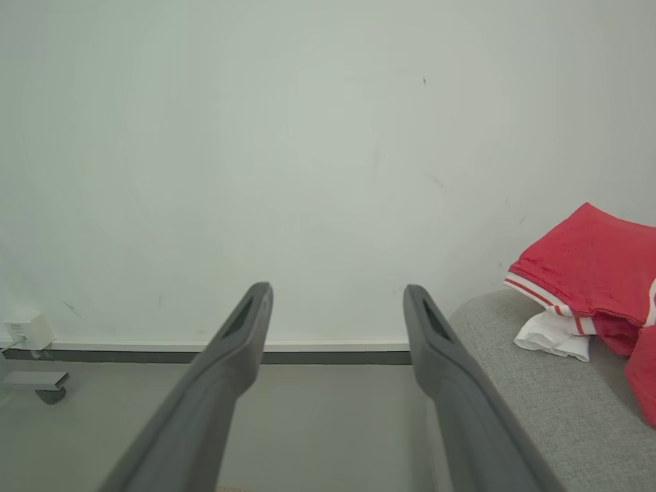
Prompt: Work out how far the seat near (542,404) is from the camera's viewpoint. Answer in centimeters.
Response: 25.6cm

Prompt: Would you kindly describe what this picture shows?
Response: Two grey gripper fingers point into a room with a plain pale wall, a grey floor, and a grey upholstered surface on the right with red and white cloth lying on it.

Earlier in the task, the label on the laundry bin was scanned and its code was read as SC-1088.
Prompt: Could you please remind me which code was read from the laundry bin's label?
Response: The code read from the laundry bin's label was SC-1088.

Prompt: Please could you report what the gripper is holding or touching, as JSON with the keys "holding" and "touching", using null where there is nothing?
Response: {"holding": null, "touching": null}

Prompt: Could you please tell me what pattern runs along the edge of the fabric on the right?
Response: The edge has red and white stripes.

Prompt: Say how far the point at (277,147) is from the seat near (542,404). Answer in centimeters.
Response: 54.8cm

